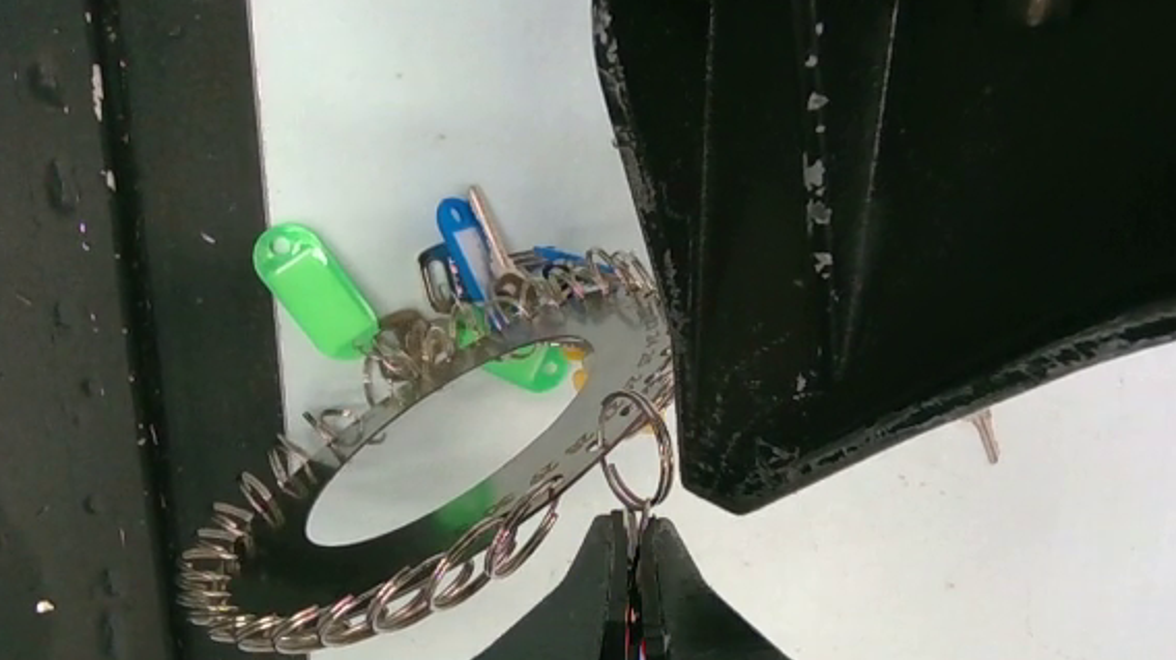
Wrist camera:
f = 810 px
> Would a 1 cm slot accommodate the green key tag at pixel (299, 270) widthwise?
no
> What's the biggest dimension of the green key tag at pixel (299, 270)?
4.7 cm
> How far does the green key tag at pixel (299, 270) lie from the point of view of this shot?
26.1 cm
